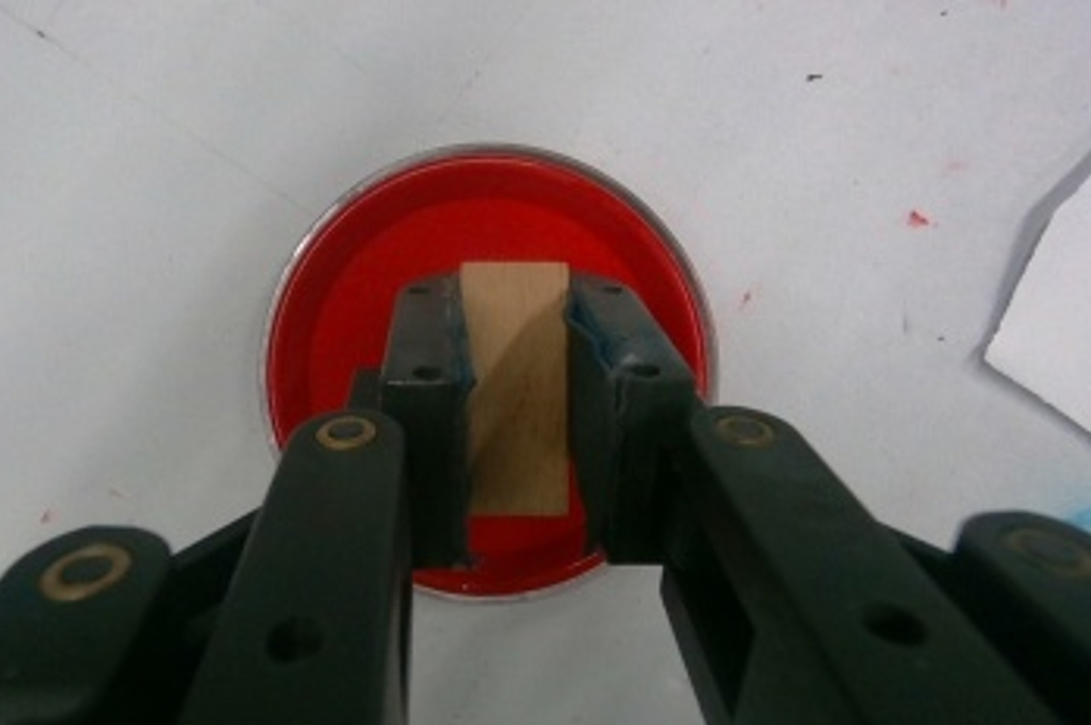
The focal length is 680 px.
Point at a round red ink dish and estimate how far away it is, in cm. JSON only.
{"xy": [464, 204], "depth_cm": 11.8}
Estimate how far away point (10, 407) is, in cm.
13.9
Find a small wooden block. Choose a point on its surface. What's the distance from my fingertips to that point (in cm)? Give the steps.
Where the fingertips would meet: at (505, 346), depth ~ 10.8 cm
Small wooden block: at (514, 292), depth ~ 10.0 cm
Ahead = object depth - fingertip depth = 10.0 - 10.8 = -0.8 cm
Right of the fingertips ~ 0.1 cm
Down from the fingertips ~ -0.8 cm
Total distance = sqrt(ahead**2 + right**2 + down**2) = sqrt((-0.8)**2 + 0.1**2 + (-0.8)**2) = 1.1 cm
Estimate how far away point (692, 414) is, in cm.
8.0
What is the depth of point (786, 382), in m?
0.127
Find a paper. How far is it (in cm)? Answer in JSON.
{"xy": [1067, 339], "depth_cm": 12.1}
